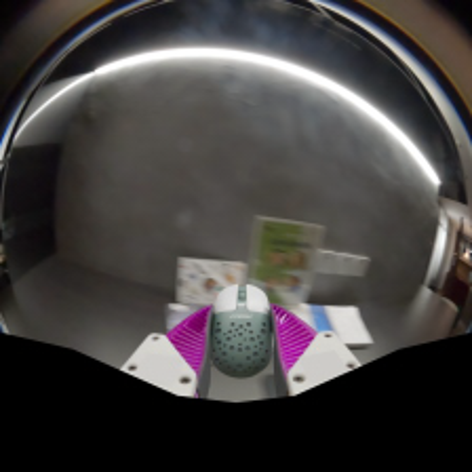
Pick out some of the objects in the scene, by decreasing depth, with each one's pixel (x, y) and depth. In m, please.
white wall socket: [327, 262], 0.647 m
green picture card: [283, 253], 0.546 m
blue and white booklet: [346, 323], 0.516 m

